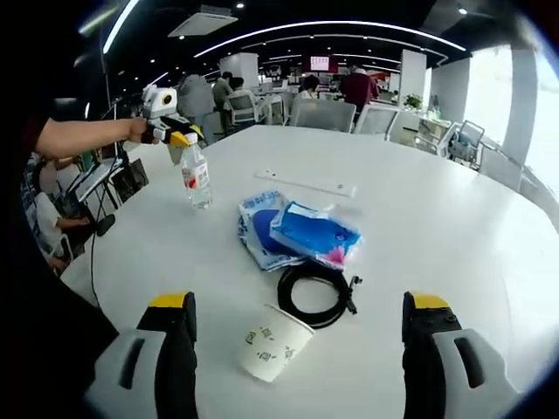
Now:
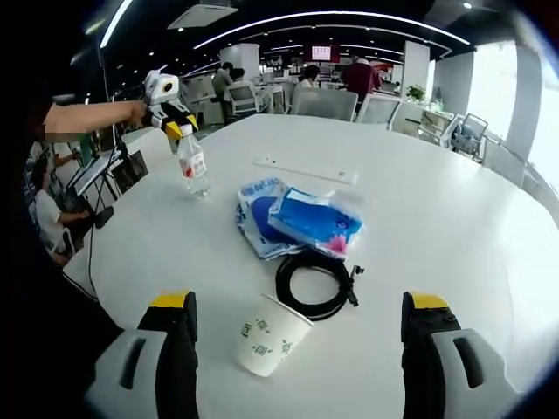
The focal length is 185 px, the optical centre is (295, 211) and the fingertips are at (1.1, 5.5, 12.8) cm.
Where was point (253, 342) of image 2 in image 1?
[258, 349]
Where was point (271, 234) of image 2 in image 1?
[273, 246]
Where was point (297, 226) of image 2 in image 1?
[298, 239]
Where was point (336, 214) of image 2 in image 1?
[335, 227]
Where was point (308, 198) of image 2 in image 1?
[308, 212]
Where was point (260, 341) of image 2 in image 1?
[264, 348]
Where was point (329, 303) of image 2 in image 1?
[329, 311]
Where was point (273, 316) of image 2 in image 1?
[276, 324]
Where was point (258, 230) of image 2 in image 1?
[260, 242]
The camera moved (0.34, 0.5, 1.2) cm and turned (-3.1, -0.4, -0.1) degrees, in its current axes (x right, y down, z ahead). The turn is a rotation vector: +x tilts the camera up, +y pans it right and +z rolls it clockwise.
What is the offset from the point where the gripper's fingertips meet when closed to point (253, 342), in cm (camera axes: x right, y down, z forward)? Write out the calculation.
In image 1: (258, 349)
Lens distortion: too large to triangulate
Depth by eye ≈ 14.9 cm
Right of the camera ≈ -4.2 cm
Down from the camera ≈ 13.3 cm
From the fingertips = (right, down, depth) - fingertips = (-4.2, 13.3, 14.9) - (1.1, 5.5, 12.8) = (-5.3, 7.8, 2.1) cm
Between the fingers? no
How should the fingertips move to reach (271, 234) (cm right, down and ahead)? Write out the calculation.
In image 1: (273, 246)
Lens distortion: small
With the camera's turn undone = (273, 246) rotated by (3.1, 0.4, 0.1) degrees = (274, 236)
Disparity in x = 274 - 271 = 3 px, too small to triangulate
Depth by eye ≈ 31.7 cm
Right of the camera = (x - centre x) * depth / focal length = (271 - 295) * 31.7 / 185 = -4.1 cm
Down from the camera = (y - centre y) * depth / focal length = (234 - 211) * 31.7 / 185 = 3.9 cm
From the fingertips = (right, down, depth) - fingertips = (-4.1, 3.9, 31.7) - (1.1, 5.5, 12.8) = (-5.2, -1.6, 18.9) cm
Between the fingers? no
